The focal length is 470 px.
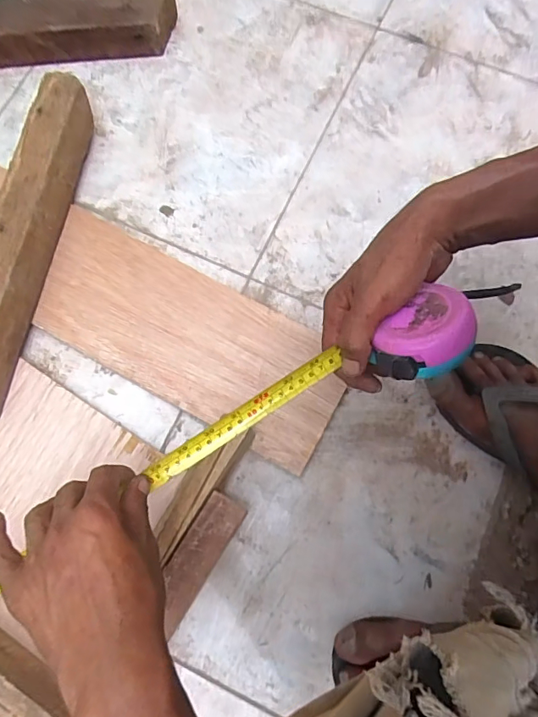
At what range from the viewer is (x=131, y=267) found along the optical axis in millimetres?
547

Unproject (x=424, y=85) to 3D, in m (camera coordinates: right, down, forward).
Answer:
(0.198, -0.348, 0.622)

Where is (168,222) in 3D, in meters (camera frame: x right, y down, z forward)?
(-0.123, -0.163, 0.574)

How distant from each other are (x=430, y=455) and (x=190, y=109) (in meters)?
0.510

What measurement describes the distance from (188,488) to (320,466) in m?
0.148

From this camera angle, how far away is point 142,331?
528 millimetres

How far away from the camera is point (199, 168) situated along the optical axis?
0.593 m

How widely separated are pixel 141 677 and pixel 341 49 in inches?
27.81

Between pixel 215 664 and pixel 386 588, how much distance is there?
0.187 metres

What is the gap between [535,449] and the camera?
0.440 m

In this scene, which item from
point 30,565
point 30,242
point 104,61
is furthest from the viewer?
point 104,61

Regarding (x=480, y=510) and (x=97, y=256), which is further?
(x=97, y=256)

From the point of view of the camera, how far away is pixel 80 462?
19.05 inches

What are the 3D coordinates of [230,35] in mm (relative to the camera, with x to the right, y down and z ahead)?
(-52, -421, 634)

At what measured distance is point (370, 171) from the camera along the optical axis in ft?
1.953

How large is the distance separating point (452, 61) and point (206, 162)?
0.352m

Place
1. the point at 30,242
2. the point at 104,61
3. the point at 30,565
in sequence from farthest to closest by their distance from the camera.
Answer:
1. the point at 104,61
2. the point at 30,242
3. the point at 30,565

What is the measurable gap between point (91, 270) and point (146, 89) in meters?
0.256

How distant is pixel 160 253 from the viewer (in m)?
0.556

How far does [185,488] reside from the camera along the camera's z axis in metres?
0.437

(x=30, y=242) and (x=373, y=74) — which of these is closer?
(x=30, y=242)

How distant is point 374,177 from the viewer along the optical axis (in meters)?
0.591

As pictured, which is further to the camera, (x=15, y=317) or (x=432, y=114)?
(x=432, y=114)
